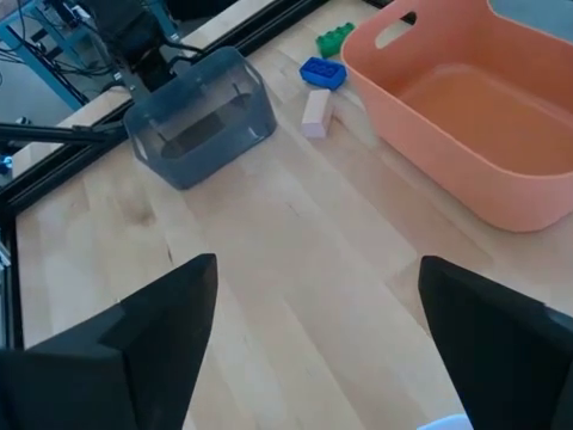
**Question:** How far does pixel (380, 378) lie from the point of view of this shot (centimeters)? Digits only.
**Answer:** 33.5

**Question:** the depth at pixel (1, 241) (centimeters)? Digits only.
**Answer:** 60.6

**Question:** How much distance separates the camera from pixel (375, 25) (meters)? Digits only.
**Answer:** 0.416

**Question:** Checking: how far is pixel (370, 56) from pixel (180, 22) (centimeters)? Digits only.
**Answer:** 230.7

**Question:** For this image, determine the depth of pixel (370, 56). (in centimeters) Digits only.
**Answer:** 44.1

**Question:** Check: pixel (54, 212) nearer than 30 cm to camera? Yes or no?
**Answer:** No.

